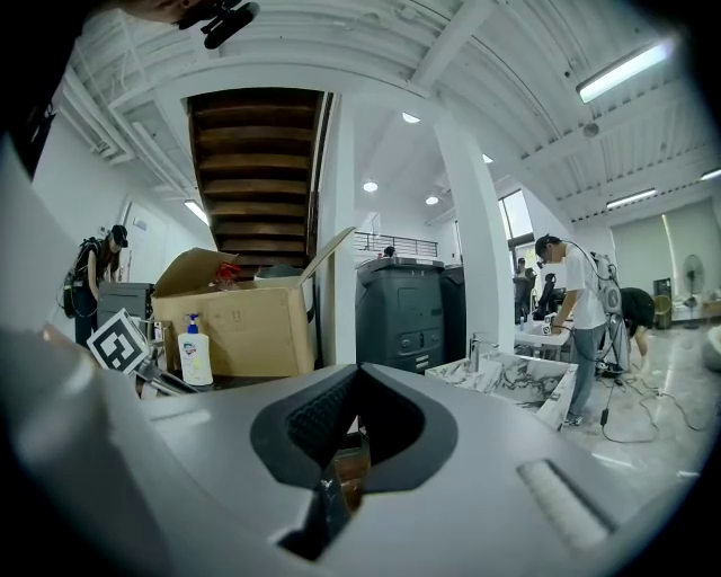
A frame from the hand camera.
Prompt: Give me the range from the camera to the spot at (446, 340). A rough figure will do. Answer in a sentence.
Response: From the lens, the spot at (446, 340) is about 1.1 m away.

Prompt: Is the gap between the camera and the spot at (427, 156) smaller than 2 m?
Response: No

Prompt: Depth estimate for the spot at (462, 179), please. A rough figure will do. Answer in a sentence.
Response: Seen from the camera, the spot at (462, 179) lies at a depth of 1.0 m.

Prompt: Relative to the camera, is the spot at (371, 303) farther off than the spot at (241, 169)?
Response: No

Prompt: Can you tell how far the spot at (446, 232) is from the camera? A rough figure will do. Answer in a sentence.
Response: Looking through the camera, the spot at (446, 232) is about 6.0 m away.

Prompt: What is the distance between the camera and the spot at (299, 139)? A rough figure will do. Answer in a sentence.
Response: The image puts the spot at (299, 139) at a depth of 1.2 m.

